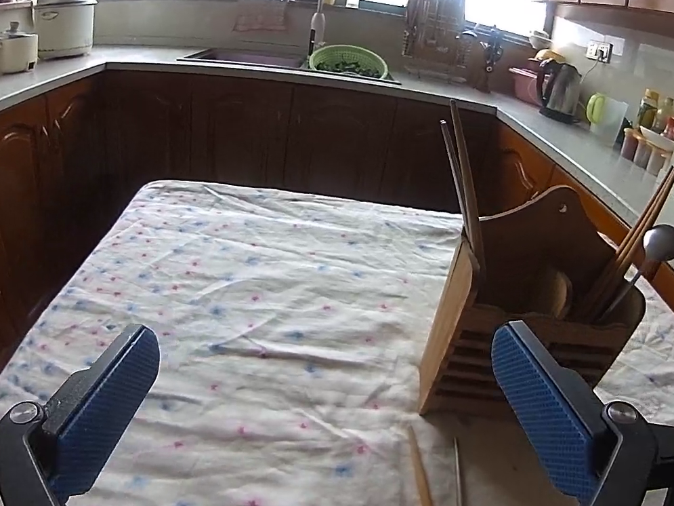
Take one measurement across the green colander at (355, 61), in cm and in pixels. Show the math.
True size: about 30.5 cm
Opposite edges: (311, 55), (387, 66)
Size in the image = sqrt((387 - 311)^2 + (66 - 55)^2) = 77 px
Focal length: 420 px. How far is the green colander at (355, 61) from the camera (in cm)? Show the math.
Distance from the camera = focal length * true size / size in the image = 420 * 30.5 / 77 = 166.4 cm
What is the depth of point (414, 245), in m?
0.526
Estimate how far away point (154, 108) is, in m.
1.376
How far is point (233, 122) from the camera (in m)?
1.400
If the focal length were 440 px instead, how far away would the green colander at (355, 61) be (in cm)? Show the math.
Distance from the camera = focal length * true size / size in the image = 440 * 30.5 / 77 = 174.3 cm
